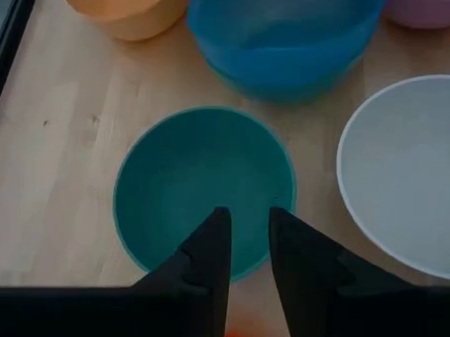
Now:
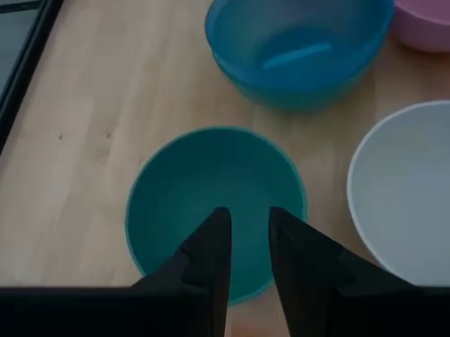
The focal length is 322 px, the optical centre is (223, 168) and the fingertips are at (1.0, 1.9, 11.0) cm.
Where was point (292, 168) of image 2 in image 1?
[281, 147]
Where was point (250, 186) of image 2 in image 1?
[239, 167]
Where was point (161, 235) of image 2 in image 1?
[150, 219]
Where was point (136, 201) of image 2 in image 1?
[124, 185]
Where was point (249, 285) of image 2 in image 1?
[241, 264]
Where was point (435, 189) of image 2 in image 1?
[425, 166]
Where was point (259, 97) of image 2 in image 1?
[247, 90]
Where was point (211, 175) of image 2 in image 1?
[200, 157]
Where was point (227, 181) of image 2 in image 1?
[216, 163]
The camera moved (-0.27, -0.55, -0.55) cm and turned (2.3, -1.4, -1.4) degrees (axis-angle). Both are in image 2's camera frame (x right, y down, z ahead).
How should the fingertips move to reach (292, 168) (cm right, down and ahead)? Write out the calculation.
Match in image 1: (281, 147)
Lens distortion: small
Corrected for the turn = (281, 147) rotated by (-2.3, 1.4, 1.4) degrees = (289, 161)
Disparity in y = 161 - 168 = -7 px, too small to triangulate
Depth ≈ 26.4 cm
Right of the camera = (x - centre x) × depth / focal length = (292 - 223) × 26.4 / 322 = 5.7 cm
Down from the camera = (y - centre y) × depth / focal length = (168 - 168) × 26.4 / 322 = 0.0 cm
From the fingertips = (right, down, depth) - fingertips = (5.7, 0.0, 26.4) - (1.0, 1.9, 11.0) = (4.7, -1.9, 15.4) cm
Between the fingers? no
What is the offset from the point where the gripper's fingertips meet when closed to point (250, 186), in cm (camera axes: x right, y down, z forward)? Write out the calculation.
Match in image 1: (239, 167)
Lens distortion: small
Corrected for the turn = (239, 167) rotated by (-2.3, 1.4, 1.4) degrees = (247, 180)
Disparity in y = 180 - 186 = -6 px, too small to triangulate
Depth ≈ 31.5 cm
Right of the camera = (x - centre x) × depth / focal length = (250 - 223) × 31.5 / 322 = 2.6 cm
Down from the camera = (y - centre y) × depth / focal length = (186 - 168) × 31.5 / 322 = 1.8 cm
From the fingertips = (right, down, depth) - fingertips = (2.6, 1.8, 31.5) - (1.0, 1.9, 11.0) = (1.6, -0.1, 20.5) cm
Between the fingers? no
